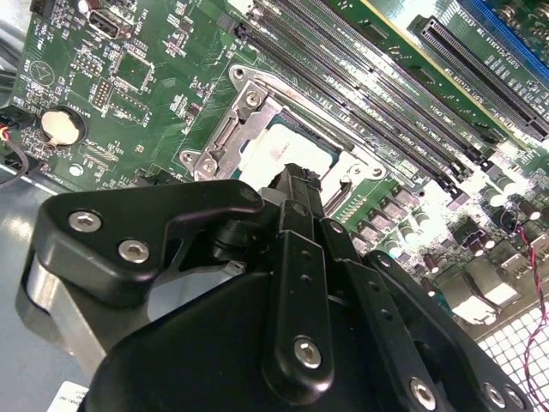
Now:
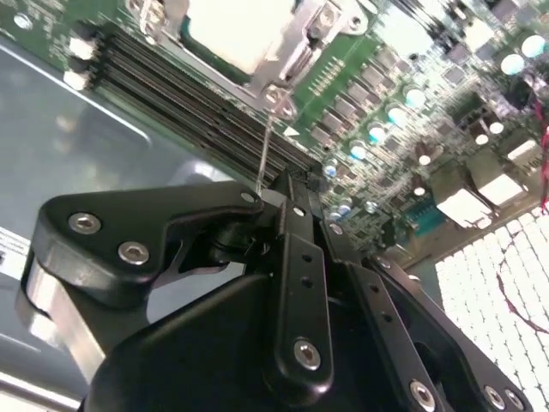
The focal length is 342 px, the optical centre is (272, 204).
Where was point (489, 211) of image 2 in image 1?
[492, 310]
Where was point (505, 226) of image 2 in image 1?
[510, 324]
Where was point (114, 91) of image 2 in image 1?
hidden
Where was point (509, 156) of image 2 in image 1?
[502, 265]
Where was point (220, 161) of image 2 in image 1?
hidden
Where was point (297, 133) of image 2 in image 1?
hidden
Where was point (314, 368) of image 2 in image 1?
on the gripper
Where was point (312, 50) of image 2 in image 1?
[343, 191]
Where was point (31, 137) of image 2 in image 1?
hidden
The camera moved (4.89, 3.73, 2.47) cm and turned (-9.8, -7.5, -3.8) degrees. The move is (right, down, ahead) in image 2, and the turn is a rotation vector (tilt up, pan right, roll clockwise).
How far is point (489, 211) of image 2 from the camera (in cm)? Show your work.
Same point in image 1: (492, 310)
Lens distortion: small
Without the rotation = (492, 310) rotated by (9.8, 7.5, 3.8) degrees = (543, 272)
Shift in y = 272 - 211 = 61 px
Pixels from centre = 272 - 204 = 68 px
Depth = (focal length * move down - pixels from centre * move ahead) / shift = (342 * 3.73 - 68 * 2.47) / 61 = (1275.66 - 167.96) / 61 = 1107.7 / 61 = 18.2 cm
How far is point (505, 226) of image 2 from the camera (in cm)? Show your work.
Same point in image 1: (510, 324)
Lens distortion: small
Without the rotation = (510, 324) rotated by (9.8, 7.5, 3.8) degrees = (561, 288)
Shift in y = 288 - 226 = 62 px
Pixels from centre = 288 - 204 = 84 px
Depth = (focal length * move down - pixels from centre * move ahead) / shift = (342 * 3.73 - 84 * 2.47) / 62 = (1275.66 - 207.48) / 62 = 1068.18 / 62 = 17.2 cm
